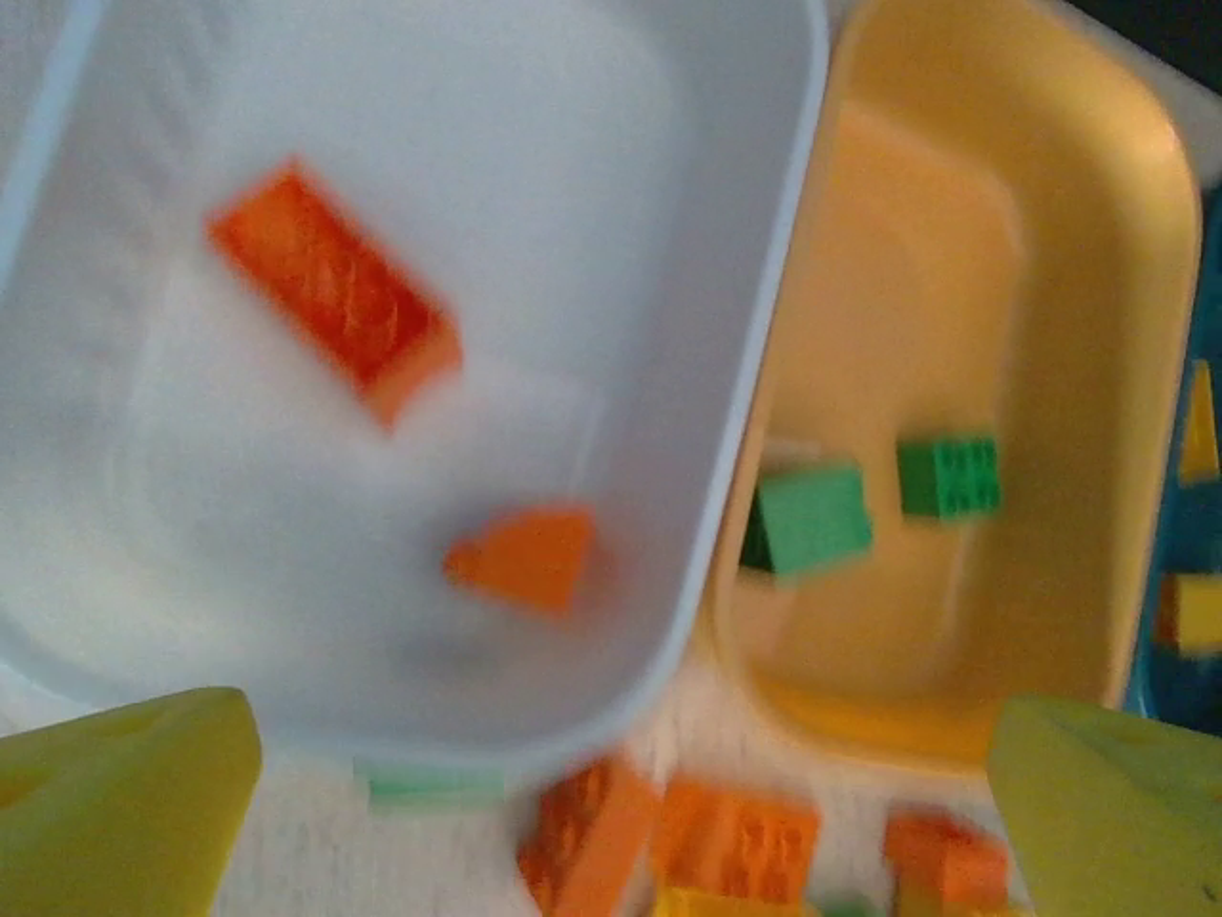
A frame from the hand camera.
Which vertical direction in the image is the smaller orange-red brick at (526, 558) from the long orange-red brick at (335, 291)? Answer up or down.

down

To get to the orange-yellow tray at (1070, 287), what vertical direction in the photo does the smaller orange-red brick at (526, 558) need to move in?

up

In the picture, would the smaller orange-red brick at (526, 558) be moved right or left to get to the long orange-red brick at (335, 291)?

left

Tell me whether the long orange-red brick at (335, 291) has to head closer to the camera or farther from the camera to reach the orange-yellow tray at (1070, 287).

farther

Horizontal position check: is the orange-yellow tray at (1070, 287) right or left of the smaller orange-red brick at (526, 558) in the image?

right

Would the smaller orange-red brick at (526, 558) be too wide for fingers opened to 0.02 metres? Answer yes or no.

Yes

